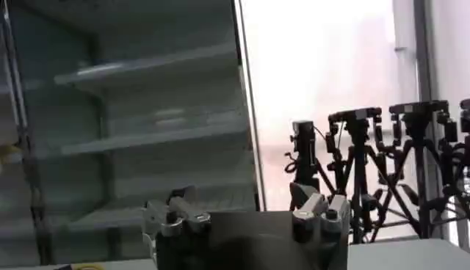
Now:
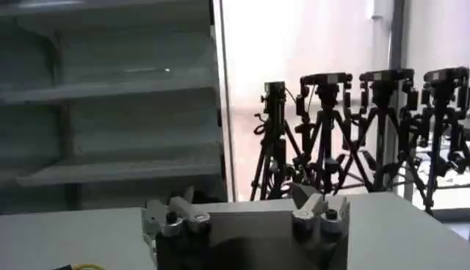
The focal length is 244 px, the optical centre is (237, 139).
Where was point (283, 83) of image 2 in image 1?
[311, 122]
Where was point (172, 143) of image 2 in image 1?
[206, 184]
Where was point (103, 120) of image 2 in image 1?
[142, 165]
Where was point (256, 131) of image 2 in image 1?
[287, 169]
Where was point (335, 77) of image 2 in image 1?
[363, 112]
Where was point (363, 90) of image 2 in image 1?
[394, 122]
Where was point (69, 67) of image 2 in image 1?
[113, 119]
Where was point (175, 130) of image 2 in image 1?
[208, 171]
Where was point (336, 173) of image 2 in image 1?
[375, 210]
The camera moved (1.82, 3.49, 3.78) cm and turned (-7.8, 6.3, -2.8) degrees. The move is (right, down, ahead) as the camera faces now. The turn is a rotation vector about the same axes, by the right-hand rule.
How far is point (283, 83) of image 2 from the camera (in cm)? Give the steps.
In image 1: (311, 122)
Lens distortion: small
With the camera's turn undone = (311, 122) rotated by (7.8, -6.3, 2.8) degrees = (285, 92)
Disparity in y = 92 - 83 = 9 px, too small to triangulate
Depth ≈ 101.6 cm
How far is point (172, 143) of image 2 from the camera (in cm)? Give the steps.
In image 1: (206, 184)
Lens distortion: small
With the camera's turn undone = (206, 184) rotated by (7.8, -6.3, 2.8) degrees = (178, 149)
Disparity in x = 178 - 172 = 6 px, too small to triangulate
Depth ≈ 138.9 cm
